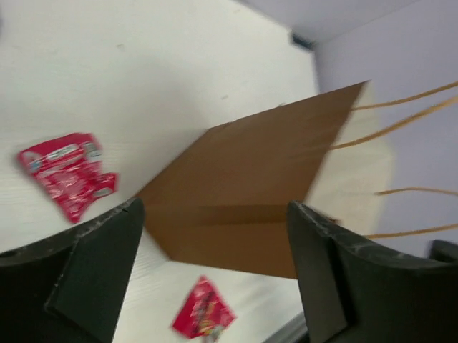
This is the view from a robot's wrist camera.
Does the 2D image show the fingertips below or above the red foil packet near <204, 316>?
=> above
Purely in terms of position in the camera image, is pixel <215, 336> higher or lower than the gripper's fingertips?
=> lower
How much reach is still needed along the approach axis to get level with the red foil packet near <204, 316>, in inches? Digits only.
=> 0.8
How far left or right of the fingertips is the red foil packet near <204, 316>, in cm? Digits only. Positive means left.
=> +2.5
